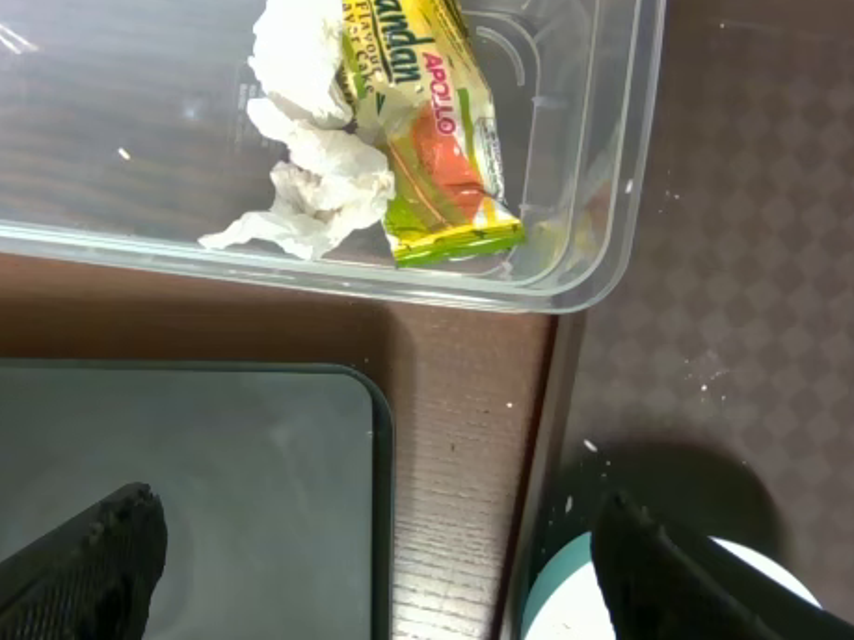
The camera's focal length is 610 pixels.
Prompt: Lateral offset direction of the snack wrapper relative to the TCP: left or right?
1. right 2. left
Response: 1

Prompt: How far ahead, along the approach direction, is the snack wrapper from the gripper fingers?
1. 30.3 centimetres 2. 18.3 centimetres 3. 50.1 centimetres 4. 82.7 centimetres
Response: 2

